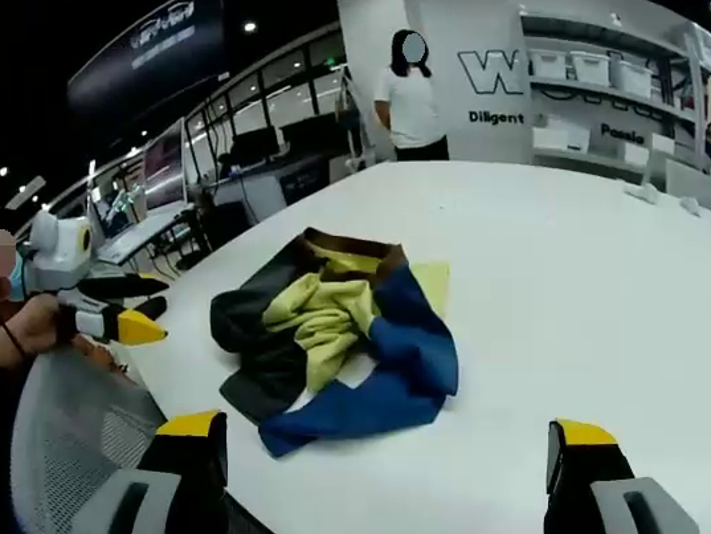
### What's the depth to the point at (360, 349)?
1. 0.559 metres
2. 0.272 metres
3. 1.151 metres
2

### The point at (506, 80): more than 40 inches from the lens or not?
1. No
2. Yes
2

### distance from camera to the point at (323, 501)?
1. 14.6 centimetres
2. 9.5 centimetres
1

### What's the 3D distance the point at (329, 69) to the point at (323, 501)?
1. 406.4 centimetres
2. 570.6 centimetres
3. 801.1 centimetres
1

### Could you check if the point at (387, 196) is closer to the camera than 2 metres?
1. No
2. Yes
2

